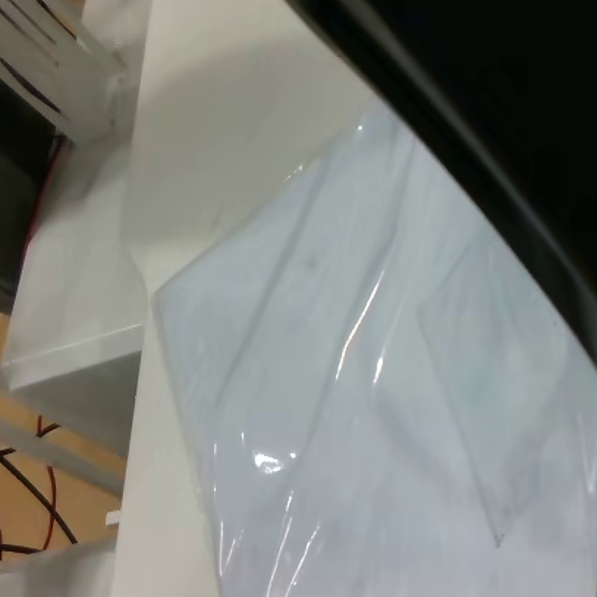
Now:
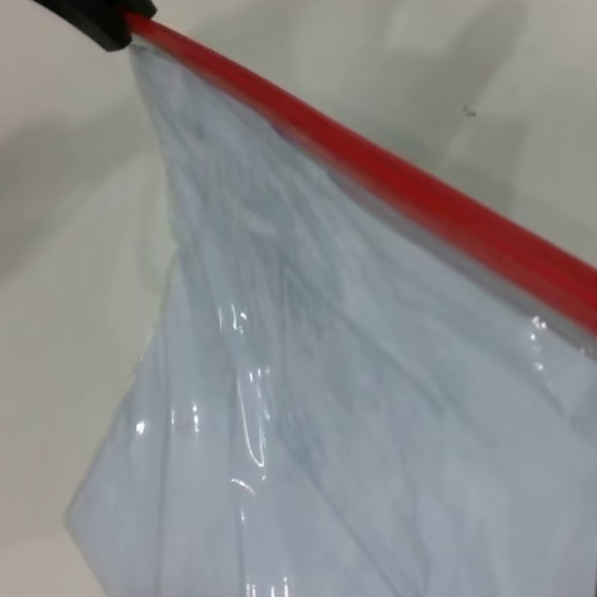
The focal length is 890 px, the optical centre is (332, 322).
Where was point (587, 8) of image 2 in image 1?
out of view
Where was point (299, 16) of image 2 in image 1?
out of view
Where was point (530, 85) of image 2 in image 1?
out of view
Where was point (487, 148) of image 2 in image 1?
out of view
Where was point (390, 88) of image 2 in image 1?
out of view
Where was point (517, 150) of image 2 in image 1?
out of view
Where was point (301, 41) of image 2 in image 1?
out of view
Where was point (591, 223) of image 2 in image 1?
out of view
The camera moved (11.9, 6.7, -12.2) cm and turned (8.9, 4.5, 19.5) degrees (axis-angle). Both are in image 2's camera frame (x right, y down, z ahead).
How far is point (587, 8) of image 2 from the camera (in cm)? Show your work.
Match in image 1: out of view, so can't triangulate
Depth by eye: about 28.0 cm
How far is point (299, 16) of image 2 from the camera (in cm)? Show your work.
Match in image 1: out of view, so can't triangulate
Depth by eye: about 36.6 cm
